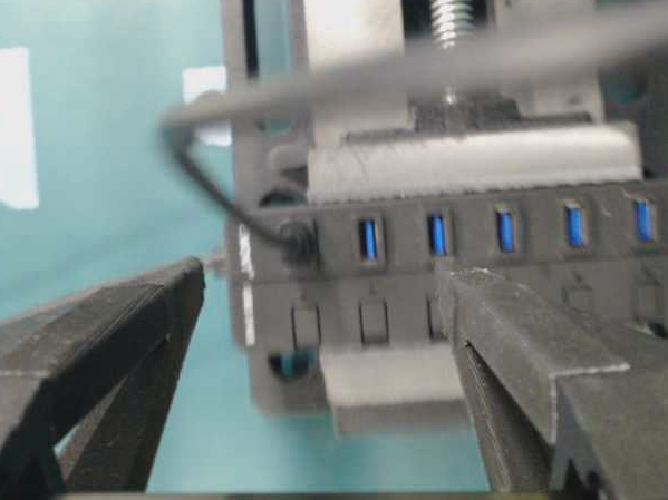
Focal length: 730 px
| USB position in the image | x=297, y=239 |
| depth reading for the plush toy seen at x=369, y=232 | not visible |
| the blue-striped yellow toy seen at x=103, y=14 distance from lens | not in frame |
| the point at x=323, y=192 depth | 223mm |
| can see the fixed hub | yes |
